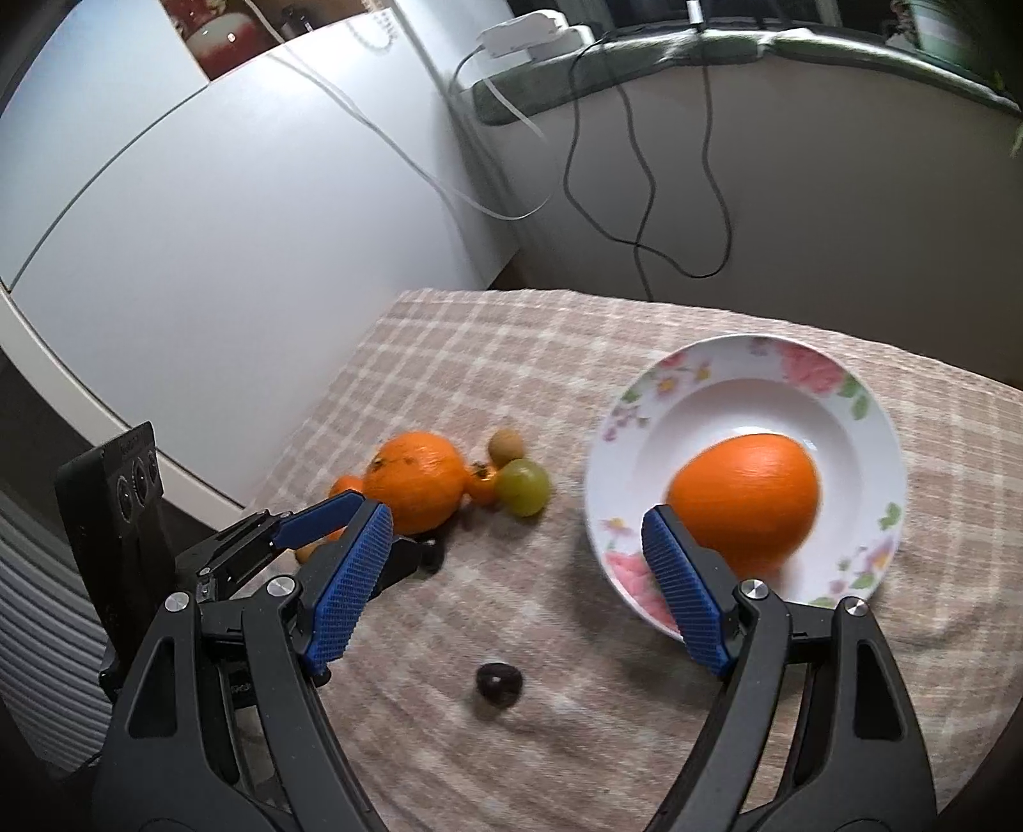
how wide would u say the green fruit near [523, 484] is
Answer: 3.3 cm
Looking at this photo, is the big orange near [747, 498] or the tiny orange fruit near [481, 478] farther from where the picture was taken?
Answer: The tiny orange fruit
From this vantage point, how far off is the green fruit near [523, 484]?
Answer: 22.6 cm
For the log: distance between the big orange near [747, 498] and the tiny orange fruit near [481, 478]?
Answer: 15.9 cm
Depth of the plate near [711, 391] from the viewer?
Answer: 21.9 cm
